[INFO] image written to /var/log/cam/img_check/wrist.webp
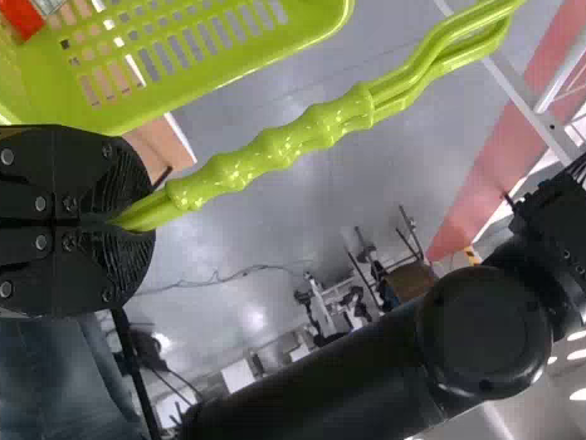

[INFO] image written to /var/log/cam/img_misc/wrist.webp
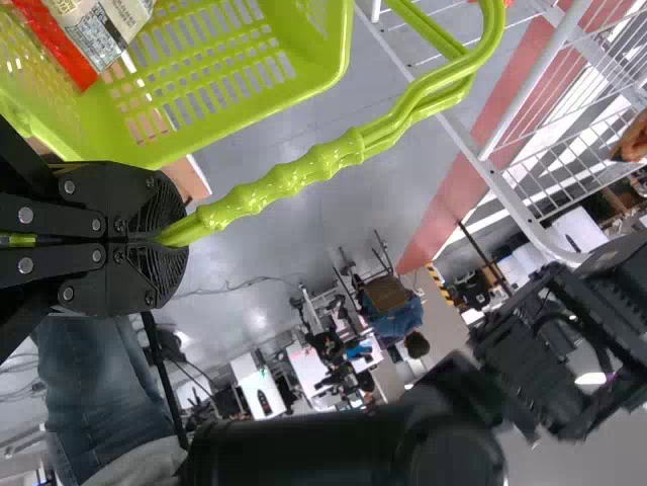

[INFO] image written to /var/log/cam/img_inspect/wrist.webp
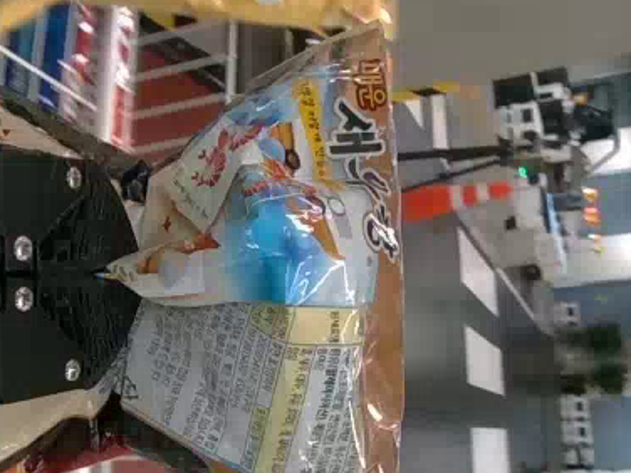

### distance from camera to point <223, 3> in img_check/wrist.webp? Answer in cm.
37.6

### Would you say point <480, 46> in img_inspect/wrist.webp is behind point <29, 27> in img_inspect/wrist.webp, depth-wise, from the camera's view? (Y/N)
Y

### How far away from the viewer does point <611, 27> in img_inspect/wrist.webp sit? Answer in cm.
202.3

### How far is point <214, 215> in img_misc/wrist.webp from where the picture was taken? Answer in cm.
16.9

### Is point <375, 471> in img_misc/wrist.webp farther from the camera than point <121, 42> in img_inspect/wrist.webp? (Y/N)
N

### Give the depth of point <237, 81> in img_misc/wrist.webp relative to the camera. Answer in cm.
37.1

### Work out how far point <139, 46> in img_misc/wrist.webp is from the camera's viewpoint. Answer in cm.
35.5

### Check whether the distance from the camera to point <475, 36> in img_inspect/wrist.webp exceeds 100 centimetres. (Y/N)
Y

